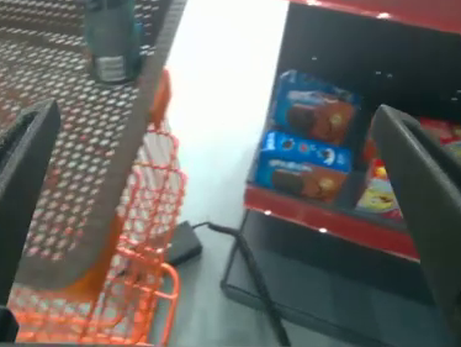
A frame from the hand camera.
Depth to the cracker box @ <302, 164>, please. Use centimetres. 59.6
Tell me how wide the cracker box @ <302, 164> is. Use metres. 0.129
